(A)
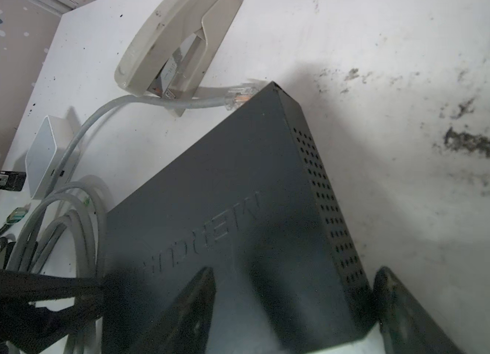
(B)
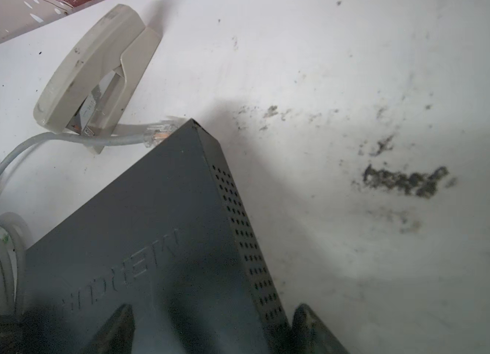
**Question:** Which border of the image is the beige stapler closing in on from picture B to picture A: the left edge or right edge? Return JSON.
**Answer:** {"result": "right edge"}

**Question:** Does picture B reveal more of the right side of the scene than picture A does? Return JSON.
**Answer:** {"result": "yes"}

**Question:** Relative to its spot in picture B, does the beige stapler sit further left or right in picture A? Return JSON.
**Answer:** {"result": "right"}

